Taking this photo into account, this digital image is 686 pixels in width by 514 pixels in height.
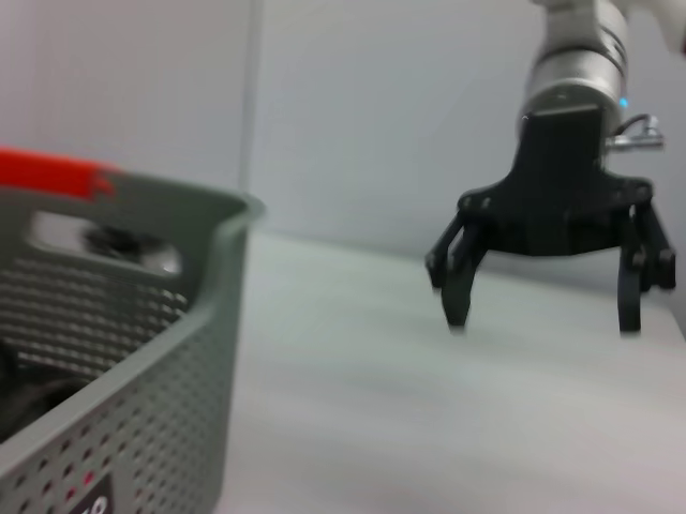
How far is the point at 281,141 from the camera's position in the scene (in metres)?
0.887

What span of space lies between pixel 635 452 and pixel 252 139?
1.997 feet

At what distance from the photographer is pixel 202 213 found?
0.391 meters

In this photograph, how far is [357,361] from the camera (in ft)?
1.940

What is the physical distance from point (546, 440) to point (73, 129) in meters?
0.730

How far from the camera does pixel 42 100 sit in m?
0.900

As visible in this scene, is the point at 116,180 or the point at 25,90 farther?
the point at 25,90

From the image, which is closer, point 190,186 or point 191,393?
point 191,393

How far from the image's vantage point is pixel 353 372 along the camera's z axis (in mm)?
571

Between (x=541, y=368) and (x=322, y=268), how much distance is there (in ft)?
0.996

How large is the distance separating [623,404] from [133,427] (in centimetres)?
44.5

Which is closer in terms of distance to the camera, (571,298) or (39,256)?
(39,256)

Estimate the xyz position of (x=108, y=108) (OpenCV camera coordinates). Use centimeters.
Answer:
(-30.3, -20.3, 87.9)

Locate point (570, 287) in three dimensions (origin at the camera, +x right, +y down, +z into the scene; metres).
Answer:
(0.304, 0.035, 0.850)

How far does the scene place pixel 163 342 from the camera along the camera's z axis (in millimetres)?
274

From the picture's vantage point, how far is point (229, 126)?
85.0 centimetres

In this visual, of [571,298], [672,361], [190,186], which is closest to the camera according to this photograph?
[190,186]

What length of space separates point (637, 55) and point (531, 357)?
38.4 cm

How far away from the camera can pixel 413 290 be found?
0.770 meters

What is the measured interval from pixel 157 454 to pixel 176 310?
13.9 cm

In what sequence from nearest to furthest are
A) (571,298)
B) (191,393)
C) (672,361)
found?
(191,393)
(672,361)
(571,298)

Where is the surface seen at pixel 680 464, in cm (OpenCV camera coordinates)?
(25.5, 15.2, 48.9)

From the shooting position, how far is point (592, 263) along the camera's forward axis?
0.839 metres
